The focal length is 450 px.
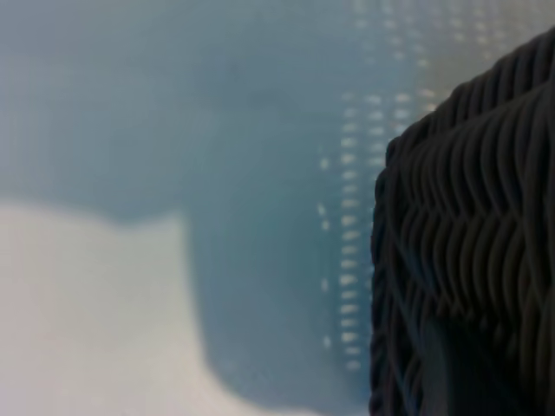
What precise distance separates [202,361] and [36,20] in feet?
0.393

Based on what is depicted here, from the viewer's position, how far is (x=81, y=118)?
0.138m

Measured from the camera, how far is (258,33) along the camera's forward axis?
0.511 ft

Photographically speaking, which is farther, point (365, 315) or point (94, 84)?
point (365, 315)

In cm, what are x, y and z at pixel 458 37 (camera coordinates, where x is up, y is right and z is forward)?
(6.5, 7.2, 18.5)

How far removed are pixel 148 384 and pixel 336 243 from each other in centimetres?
8.1

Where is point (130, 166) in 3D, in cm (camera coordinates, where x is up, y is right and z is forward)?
(0.9, -4.9, 14.4)

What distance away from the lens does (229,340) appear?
0.158 meters

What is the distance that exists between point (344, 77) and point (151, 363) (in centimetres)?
12.1

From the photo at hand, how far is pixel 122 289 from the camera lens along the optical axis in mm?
145

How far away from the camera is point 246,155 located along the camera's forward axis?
157 mm

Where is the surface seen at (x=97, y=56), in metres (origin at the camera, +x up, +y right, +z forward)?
(0.043, -0.057, 0.139)

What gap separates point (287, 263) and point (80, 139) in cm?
8.1

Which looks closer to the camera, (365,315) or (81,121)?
(81,121)

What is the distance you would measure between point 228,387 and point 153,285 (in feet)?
0.150

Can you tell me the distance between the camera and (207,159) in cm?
15.2

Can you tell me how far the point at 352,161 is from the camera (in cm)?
17.0

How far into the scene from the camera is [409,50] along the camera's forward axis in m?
0.177

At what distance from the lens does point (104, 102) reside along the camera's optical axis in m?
0.140
